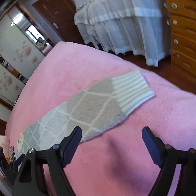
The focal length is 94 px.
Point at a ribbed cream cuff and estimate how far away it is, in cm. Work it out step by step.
Location: (131, 91)
Edge pixels: (116, 98), (145, 79)
Span in the image = √((145 − 116)² + (98 − 79)²) = 35 px
Physical span ≈ 6.3 cm
Distance from the camera = focal length × physical span ÷ span in the image = 94 × 6.3 ÷ 35 = 16.9 cm
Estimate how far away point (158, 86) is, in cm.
15.2
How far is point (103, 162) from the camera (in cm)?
13.2
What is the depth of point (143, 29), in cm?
51.4
